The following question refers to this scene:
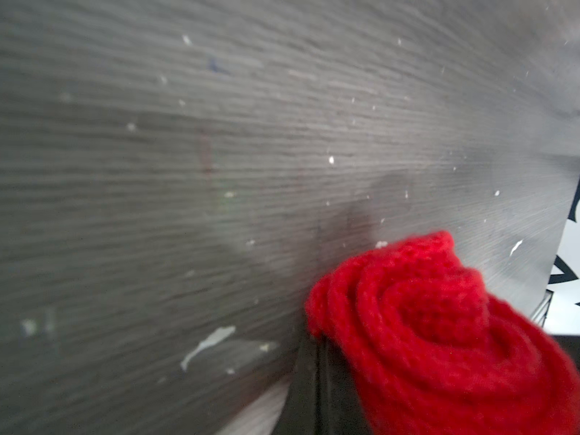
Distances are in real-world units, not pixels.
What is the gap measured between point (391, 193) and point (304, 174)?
4.5 centimetres

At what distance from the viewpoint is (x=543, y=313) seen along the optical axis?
1.476 feet

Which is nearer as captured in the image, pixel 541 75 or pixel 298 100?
pixel 298 100

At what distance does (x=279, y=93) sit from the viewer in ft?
0.215

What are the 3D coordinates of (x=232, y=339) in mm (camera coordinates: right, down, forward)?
(-17, 36, 79)

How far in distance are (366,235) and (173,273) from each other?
0.229ft

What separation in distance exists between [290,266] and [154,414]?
5.2 centimetres

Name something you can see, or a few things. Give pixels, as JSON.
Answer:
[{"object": "scarf roll", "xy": [433, 331]}]

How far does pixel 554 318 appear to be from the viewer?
0.454 meters

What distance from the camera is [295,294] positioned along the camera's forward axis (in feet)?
0.289

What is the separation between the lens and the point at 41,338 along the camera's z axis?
0.181ft

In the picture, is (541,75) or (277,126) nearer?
(277,126)

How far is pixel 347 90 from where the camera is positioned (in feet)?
0.248

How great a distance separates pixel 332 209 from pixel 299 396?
0.052 meters

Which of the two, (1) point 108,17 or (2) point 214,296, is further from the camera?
(2) point 214,296

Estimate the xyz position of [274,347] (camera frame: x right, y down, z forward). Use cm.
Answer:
(-0.5, 4.4, 8.9)

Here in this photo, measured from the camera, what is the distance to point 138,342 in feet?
0.213

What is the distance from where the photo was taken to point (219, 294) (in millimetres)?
73
